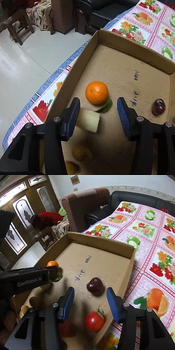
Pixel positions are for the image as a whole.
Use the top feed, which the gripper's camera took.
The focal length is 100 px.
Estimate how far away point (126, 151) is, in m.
0.12
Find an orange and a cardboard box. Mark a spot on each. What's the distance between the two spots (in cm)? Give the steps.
Orange: pixel (97, 92), depth: about 13.5 cm
Cardboard box: pixel (134, 55), depth: about 20.7 cm
Difference in the image plane: about 10.4 cm
Depth difference = 20.7 - 13.5 = 7.2 cm
Total distance = sqrt(difference in the image plane^2 + depth difference^2) = sqrt(10.4^2 + 7.2^2) = 12.6 cm
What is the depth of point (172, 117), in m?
0.14
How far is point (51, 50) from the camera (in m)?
1.19
